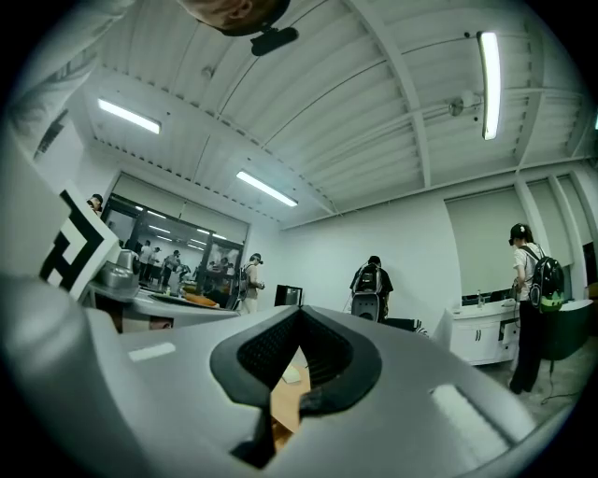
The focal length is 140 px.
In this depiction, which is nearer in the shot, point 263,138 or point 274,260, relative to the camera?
point 263,138

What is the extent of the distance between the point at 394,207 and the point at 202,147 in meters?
3.371

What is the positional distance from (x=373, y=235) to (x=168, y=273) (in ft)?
13.644

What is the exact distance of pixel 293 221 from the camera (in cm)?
383.1

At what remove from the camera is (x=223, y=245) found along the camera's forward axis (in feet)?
10.807

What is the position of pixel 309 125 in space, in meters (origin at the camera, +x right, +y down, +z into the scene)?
(0.110, -1.332, 1.395)

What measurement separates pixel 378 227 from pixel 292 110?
86.50 inches

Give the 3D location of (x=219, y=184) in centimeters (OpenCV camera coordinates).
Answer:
(-172.4, -118.4, 268.3)

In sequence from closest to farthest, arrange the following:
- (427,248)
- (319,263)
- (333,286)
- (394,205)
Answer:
(427,248) < (394,205) < (333,286) < (319,263)

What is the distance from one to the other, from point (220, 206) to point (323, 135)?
2743 mm

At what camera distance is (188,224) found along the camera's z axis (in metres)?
2.760

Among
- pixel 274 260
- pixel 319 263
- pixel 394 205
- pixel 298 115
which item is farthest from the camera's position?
pixel 274 260

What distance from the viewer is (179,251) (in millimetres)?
2584

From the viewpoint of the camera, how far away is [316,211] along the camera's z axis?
130.80 inches

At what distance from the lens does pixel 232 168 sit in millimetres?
2217

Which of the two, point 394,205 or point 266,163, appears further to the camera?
point 394,205

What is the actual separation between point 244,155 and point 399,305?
3.249 meters

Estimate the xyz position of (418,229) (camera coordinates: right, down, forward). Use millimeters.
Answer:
(1857, -170, 1871)

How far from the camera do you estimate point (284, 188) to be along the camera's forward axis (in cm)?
263.6

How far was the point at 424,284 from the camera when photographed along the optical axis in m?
1.612

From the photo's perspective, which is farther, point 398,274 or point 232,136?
point 398,274

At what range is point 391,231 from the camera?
2169 mm

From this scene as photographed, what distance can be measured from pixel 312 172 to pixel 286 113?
994 mm
